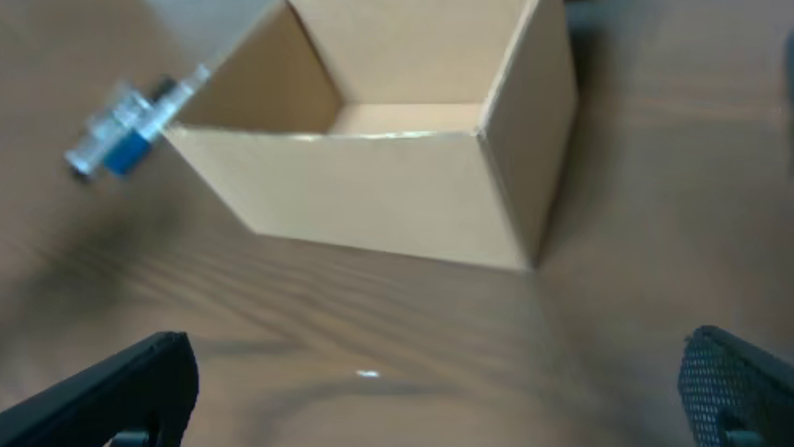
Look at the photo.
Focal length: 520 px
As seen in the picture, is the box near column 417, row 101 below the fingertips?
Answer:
No.
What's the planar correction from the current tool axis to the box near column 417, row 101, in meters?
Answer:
Left 0.013 m and down 0.037 m.
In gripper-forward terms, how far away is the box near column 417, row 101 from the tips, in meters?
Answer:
Around 0.302 m.
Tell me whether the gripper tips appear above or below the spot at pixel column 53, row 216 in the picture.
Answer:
Below.
